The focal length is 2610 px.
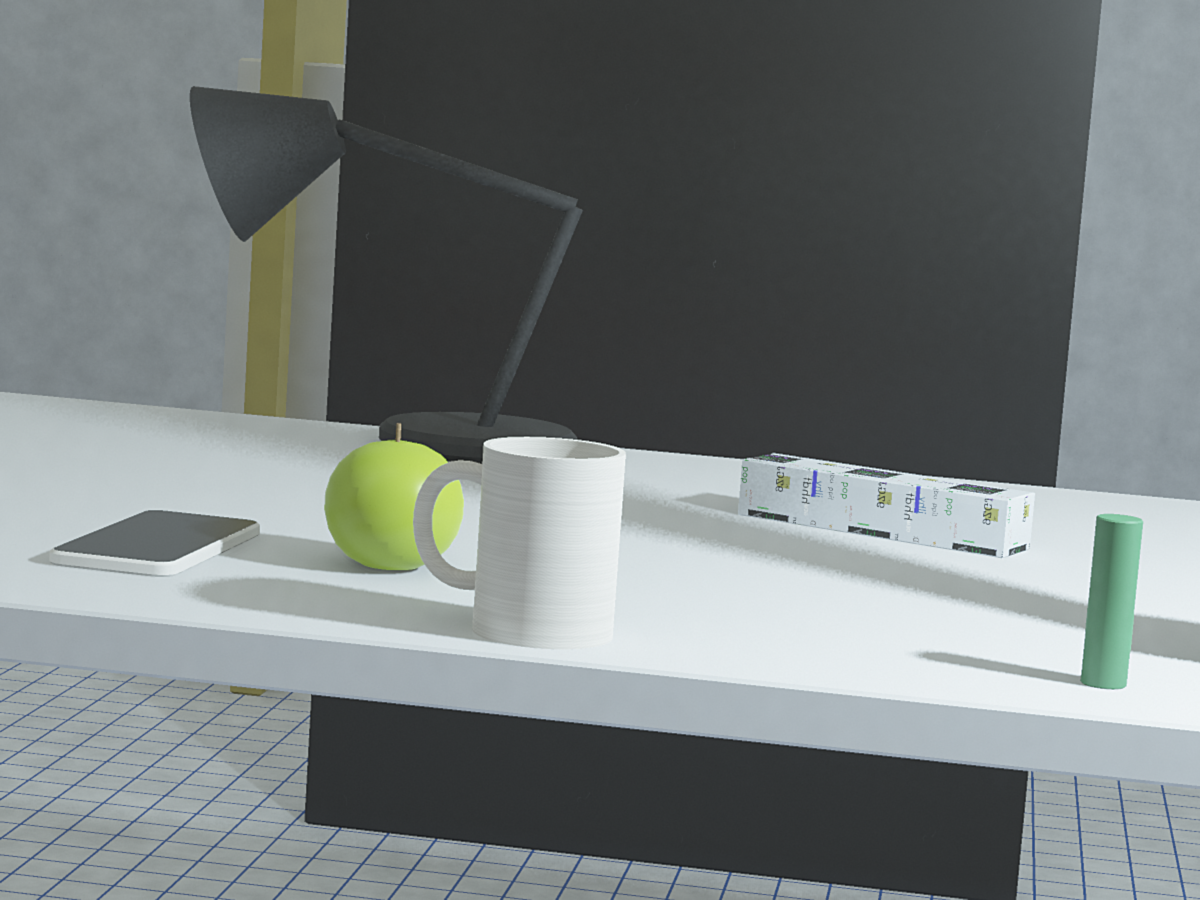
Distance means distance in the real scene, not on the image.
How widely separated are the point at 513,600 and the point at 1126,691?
0.30 m

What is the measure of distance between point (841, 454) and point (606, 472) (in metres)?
1.63

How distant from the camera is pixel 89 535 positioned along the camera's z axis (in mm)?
1449

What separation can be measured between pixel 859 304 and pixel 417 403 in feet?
1.68

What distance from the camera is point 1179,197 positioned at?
178.71 inches

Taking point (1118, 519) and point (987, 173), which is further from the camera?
point (987, 173)

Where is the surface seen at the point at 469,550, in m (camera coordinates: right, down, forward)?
(-0.076, 0.059, 1.527)

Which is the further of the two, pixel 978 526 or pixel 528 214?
pixel 528 214

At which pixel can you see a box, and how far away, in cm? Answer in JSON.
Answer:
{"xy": [887, 504], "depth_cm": 165.9}

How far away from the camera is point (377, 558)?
142.8cm

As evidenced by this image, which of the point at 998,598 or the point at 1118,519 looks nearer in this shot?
the point at 1118,519

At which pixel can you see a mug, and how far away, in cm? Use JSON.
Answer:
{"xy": [536, 540], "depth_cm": 127.6}

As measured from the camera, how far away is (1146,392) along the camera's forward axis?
458.8cm

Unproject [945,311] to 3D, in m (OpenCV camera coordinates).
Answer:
(0.377, -0.151, 2.849)

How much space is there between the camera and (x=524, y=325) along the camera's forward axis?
1.91 metres

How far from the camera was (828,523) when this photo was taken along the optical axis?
1.68m

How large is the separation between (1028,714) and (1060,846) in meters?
2.01

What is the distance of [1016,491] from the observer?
1.65m

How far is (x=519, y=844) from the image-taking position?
300.7 cm
